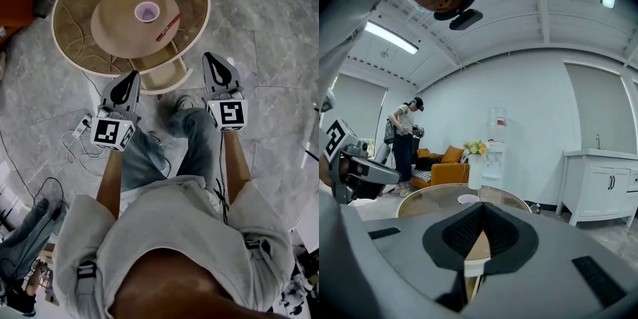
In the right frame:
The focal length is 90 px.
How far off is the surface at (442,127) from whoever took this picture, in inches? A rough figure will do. 78in.
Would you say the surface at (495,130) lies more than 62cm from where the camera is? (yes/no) Yes.
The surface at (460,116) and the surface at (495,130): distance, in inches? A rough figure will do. 38in.
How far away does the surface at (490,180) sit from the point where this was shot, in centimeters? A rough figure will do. 109cm.
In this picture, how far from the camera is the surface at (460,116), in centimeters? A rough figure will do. 173cm.
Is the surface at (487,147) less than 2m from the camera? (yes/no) Yes.
